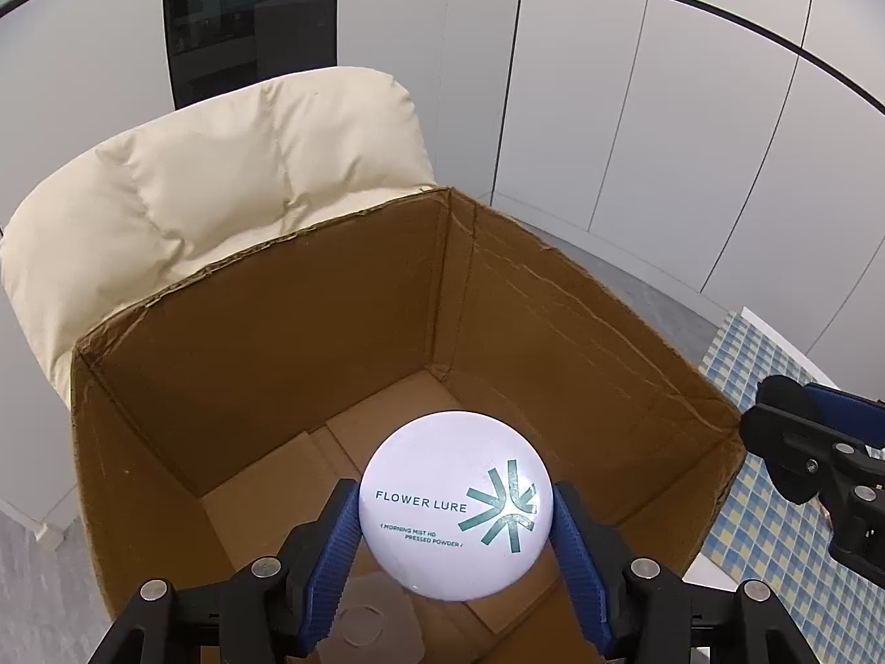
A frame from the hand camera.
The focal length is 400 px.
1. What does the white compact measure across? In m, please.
Approximately 0.056m
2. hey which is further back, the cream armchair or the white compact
The cream armchair
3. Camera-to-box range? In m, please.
Approximately 0.303m
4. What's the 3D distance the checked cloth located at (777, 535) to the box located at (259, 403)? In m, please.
Approximately 0.524m
